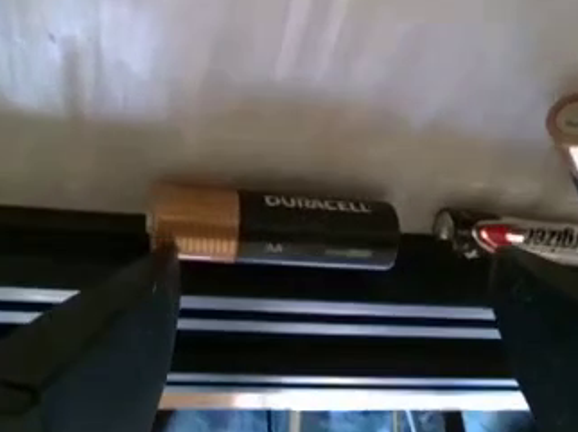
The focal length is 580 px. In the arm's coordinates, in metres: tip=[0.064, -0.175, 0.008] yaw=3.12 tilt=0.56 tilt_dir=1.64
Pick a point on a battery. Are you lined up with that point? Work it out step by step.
Battery: at (228, 226)
Going straight down, the gripper lands at: (335, 245)
Offset right in the picture ≈ -0.020 m
Offset up in the picture ≈ 0.007 m
Picture right, in the arm's axes = (cos(yaw), sin(yaw)) = (cos(3.12), sin(3.12)) = (-1.000, 0.022)
Picture up, in the arm's axes = (-sin(yaw), cos(yaw)) = (-0.022, -1.000)
Move = offset right × picture right + offset up × picture up = -0.020 × (-1.000, 0.022) + 0.007 × (-0.022, -1.000) = (0.020, -0.007) m
Goal = tip + move = (0.064, -0.175) + (0.020, -0.007) = (0.084, -0.182) m
Length of the move = √(0.020² + (-0.007)²) = 0.021 m
Lined up (within 0.02 m)? 0.021 ≥ 0.02, so no
